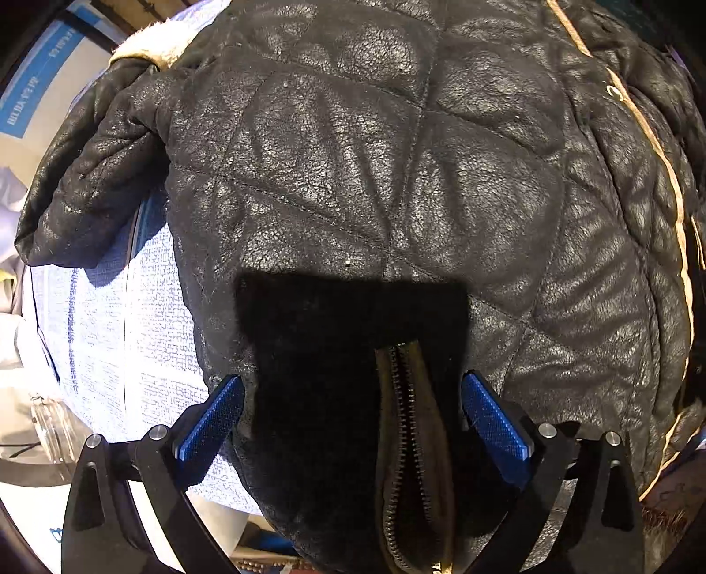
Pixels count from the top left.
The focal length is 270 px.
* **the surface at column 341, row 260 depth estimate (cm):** 9.7
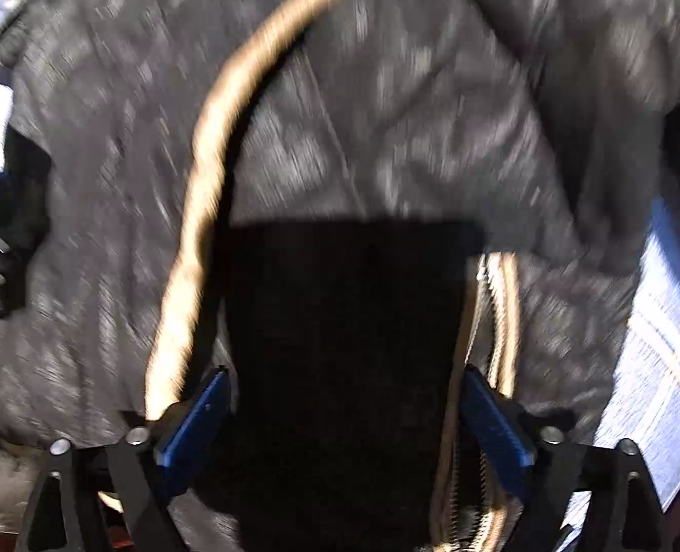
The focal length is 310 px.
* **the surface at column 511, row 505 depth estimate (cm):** 8.8
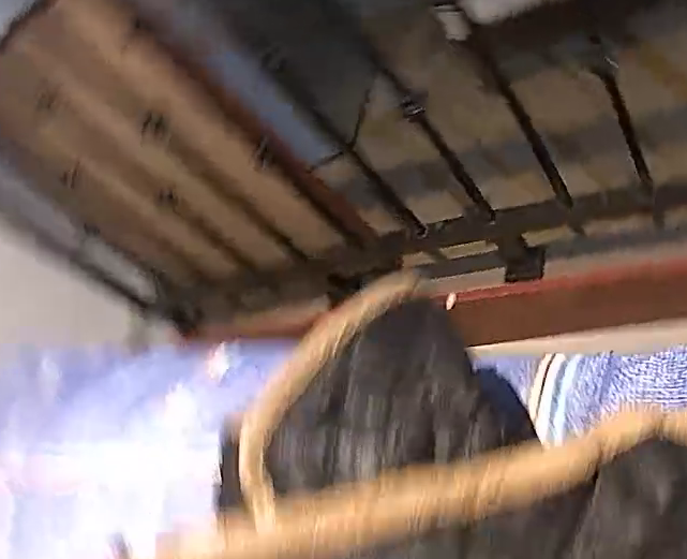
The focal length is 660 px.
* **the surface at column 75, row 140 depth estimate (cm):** 97.4
